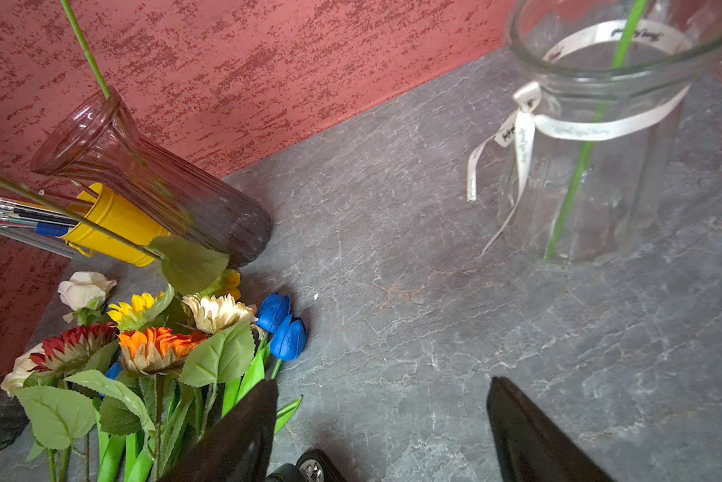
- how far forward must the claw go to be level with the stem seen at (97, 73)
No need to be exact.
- 9 inches
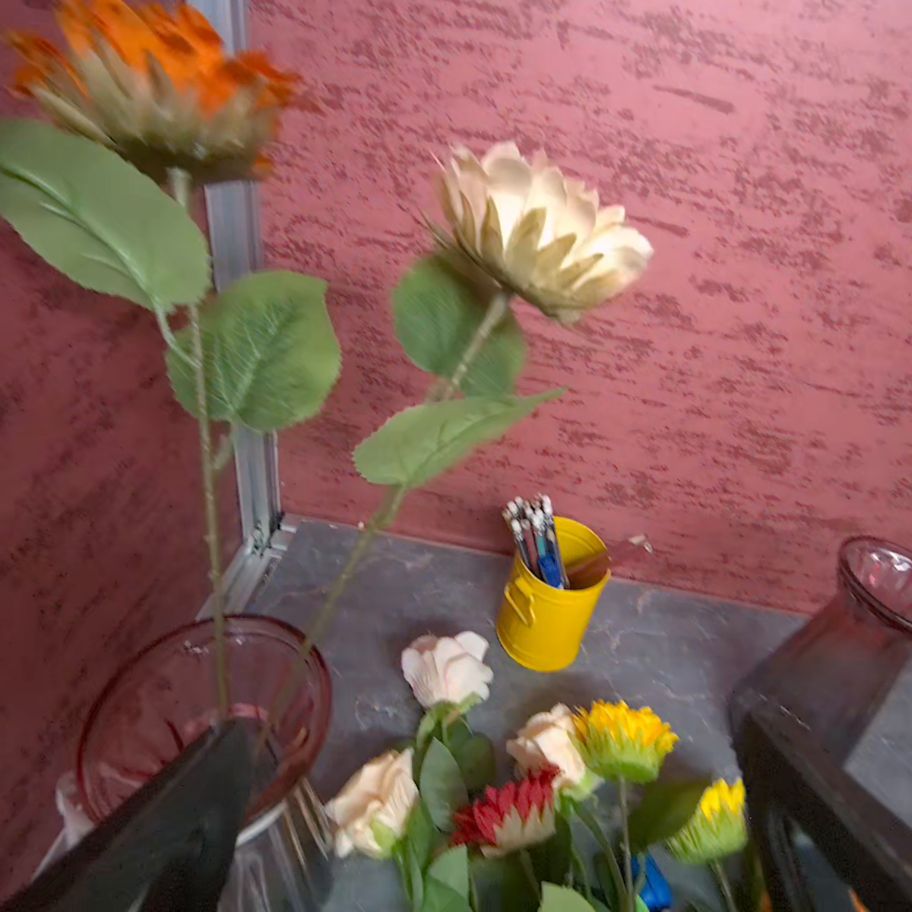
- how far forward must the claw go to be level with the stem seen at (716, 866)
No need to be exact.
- 6 inches
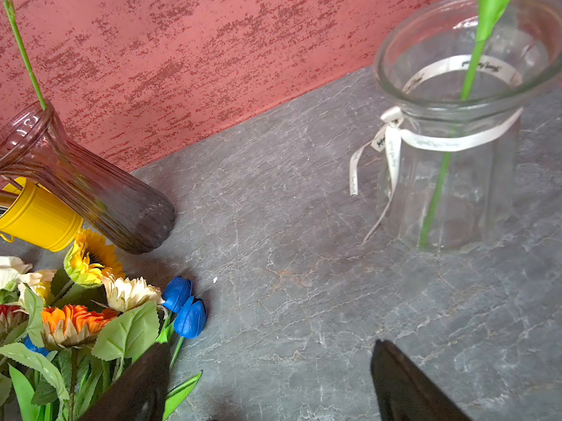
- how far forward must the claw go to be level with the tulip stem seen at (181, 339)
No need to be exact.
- 6 inches
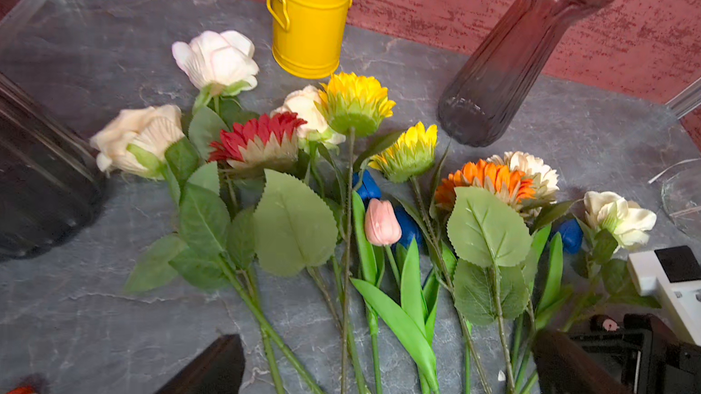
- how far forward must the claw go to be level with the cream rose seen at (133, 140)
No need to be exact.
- 7 inches
